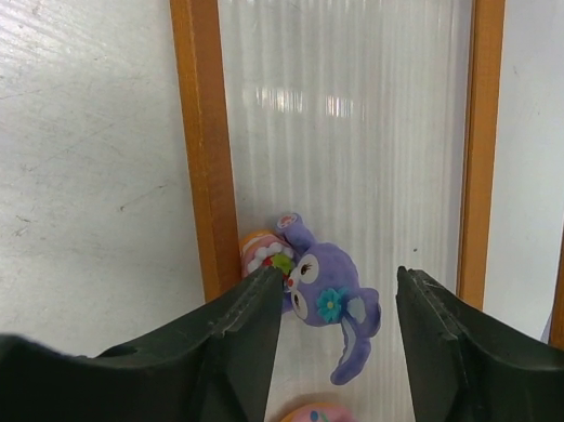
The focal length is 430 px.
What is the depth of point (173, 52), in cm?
17.6
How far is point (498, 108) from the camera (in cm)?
27.8
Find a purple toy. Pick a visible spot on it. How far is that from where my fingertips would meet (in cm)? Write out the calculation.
Where the fingertips would meet: at (332, 255), depth ≈ 14.9 cm
Purple toy: at (325, 292), depth ≈ 16.6 cm
Forward = object depth - fingertip depth = 16.6 - 14.9 = 1.7 cm
Right of the fingertips ≈ -0.3 cm
Down from the fingertips ≈ 1.7 cm
Straight-line distance = √(forward² + right² + down²) = √(1.7² + (-0.3)² + 1.7²) = 2.4 cm
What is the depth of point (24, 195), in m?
0.159
